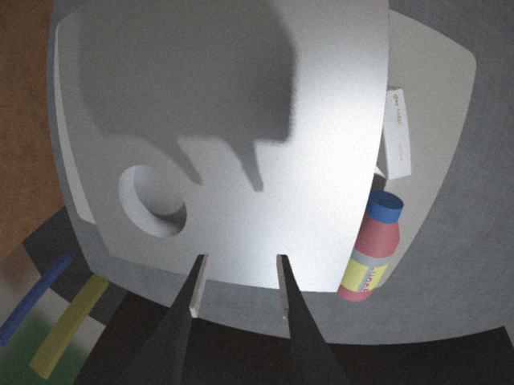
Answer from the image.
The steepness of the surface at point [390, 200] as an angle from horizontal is 90°.
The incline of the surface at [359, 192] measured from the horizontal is 0°.
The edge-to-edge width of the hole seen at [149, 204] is 2.2 inches.
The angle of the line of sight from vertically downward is 30°.
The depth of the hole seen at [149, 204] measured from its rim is 0.7 inches.
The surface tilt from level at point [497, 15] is 0°.
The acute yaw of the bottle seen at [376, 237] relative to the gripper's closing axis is 88°.
